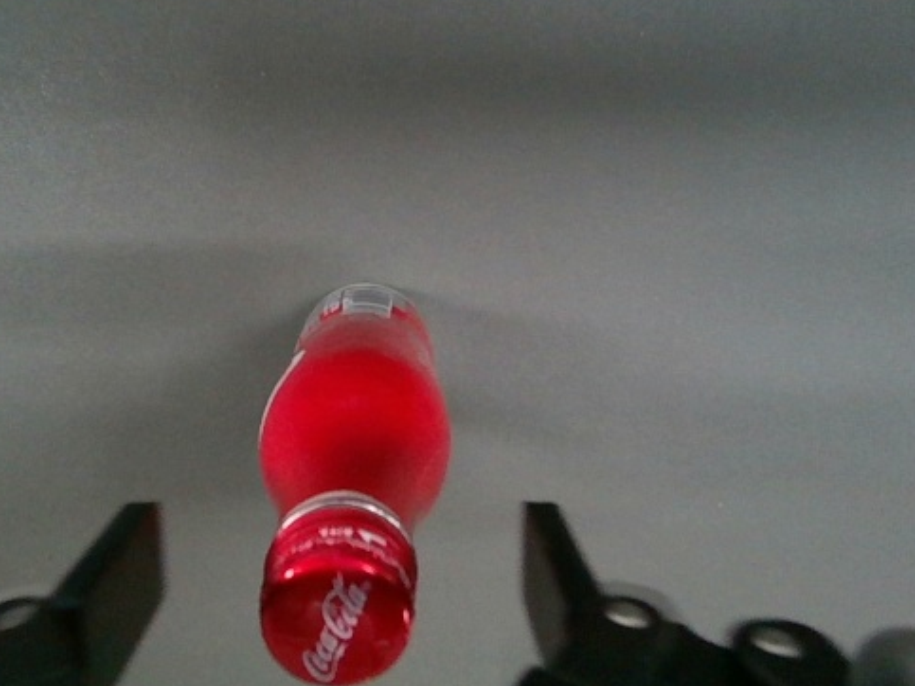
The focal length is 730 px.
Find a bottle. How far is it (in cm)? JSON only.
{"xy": [355, 427], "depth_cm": 15.7}
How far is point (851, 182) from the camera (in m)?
0.29
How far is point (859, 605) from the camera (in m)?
0.32
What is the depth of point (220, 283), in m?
0.30
